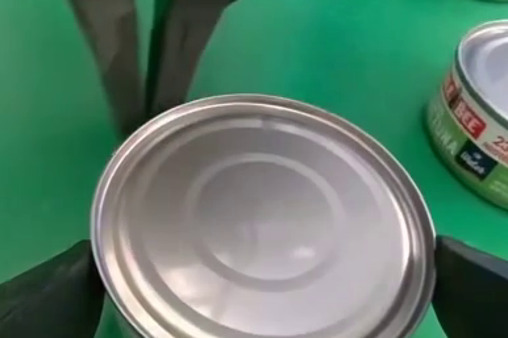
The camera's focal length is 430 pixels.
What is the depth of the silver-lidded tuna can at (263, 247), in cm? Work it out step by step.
Physical span ≈ 7.9 cm
Endpoints: (114, 305), (418, 189)
Apparent span = sqrt((418 - 114)^2 + (305 - 189)^2) = 325 px
Depth = focal length * physical span / apparent span = 430 * 7.9 / 325 = 10.5 cm
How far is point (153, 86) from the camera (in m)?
0.129
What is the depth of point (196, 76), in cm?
19.3
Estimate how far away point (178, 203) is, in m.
0.103
